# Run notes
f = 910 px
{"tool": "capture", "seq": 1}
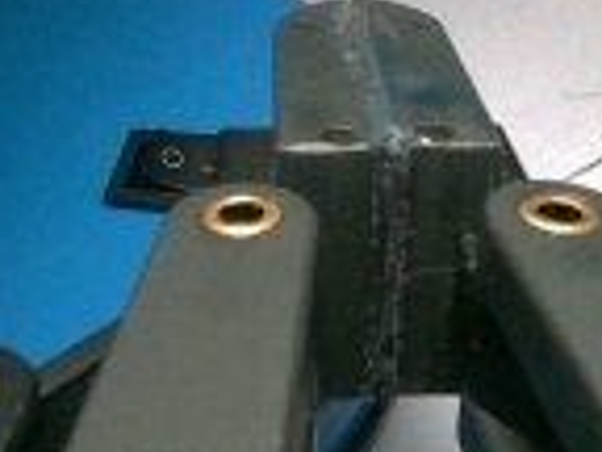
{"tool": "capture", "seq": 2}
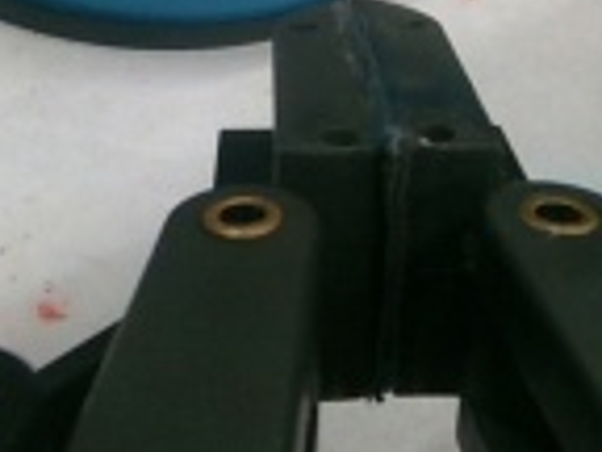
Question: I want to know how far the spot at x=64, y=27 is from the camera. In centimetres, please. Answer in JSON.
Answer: {"estimate_cm": 17.9}

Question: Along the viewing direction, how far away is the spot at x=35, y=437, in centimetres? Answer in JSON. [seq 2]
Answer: {"estimate_cm": 6.2}

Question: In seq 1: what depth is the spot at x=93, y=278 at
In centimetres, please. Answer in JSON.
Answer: {"estimate_cm": 12.6}

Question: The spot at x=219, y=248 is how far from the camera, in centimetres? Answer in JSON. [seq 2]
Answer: {"estimate_cm": 7.1}

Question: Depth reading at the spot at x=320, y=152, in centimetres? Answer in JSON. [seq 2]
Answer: {"estimate_cm": 7.7}

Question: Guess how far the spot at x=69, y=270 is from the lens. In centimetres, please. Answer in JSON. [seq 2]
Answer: {"estimate_cm": 14.9}

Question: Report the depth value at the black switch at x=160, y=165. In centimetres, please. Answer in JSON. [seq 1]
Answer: {"estimate_cm": 13.6}

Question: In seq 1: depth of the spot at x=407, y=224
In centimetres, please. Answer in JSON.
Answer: {"estimate_cm": 7.3}

